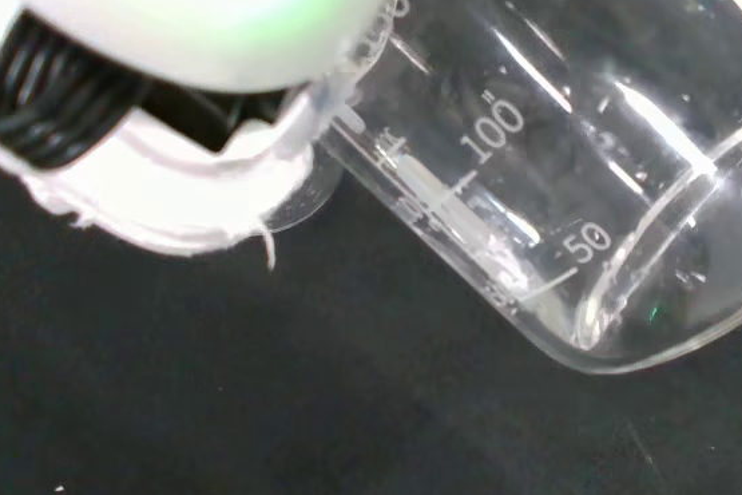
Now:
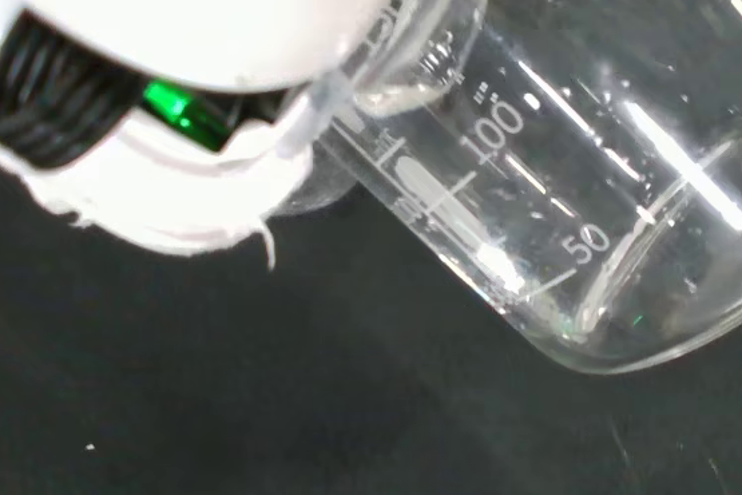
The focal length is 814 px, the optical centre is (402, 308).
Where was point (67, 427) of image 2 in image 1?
[34, 468]
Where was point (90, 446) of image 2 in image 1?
[59, 487]
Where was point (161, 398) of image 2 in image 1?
[132, 430]
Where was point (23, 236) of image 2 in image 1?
out of view
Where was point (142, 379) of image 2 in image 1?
[112, 412]
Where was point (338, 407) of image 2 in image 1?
[325, 428]
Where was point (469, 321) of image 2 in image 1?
[462, 328]
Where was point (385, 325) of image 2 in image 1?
[370, 338]
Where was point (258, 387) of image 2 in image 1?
[237, 412]
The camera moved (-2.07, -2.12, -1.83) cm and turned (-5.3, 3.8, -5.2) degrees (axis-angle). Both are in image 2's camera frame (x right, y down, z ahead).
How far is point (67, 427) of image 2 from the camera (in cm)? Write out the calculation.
Match in image 1: (34, 468)
Lens distortion: small
With the camera's turn undone = (34, 468) rotated by (5.3, -3.8, 5.2) degrees = (-38, 358)
Disparity in x = -38 − 67 = -105 px
Pixels from centre = -38 − 402 = -440 px
Depth = (focal length × move right − pixels from centre × move ahead) ÷ disparity = (814 × (-2.07) − (-440) × (-1.83)) ÷ (-105) = (-1684.98 − 805.2) ÷ (-105) = -2490.18 ÷ (-105) = 23.7 cm
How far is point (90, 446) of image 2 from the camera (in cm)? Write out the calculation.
Match in image 1: (59, 487)
Lens distortion: small
With the camera's turn undone = (59, 487) rotated by (5.3, -3.8, 5.2) degrees = (-13, 379)
Disparity in x = -13 − 90 = -103 px
Pixels from centre = -13 − 402 = -415 px
Depth = (focal length × move right − pixels from centre × move ahead) ÷ disparity = (814 × (-2.07) − (-415) × (-1.83)) ÷ (-103) = (-1684.98 − 759.45) ÷ (-103) = -2444.43 ÷ (-103) = 23.7 cm
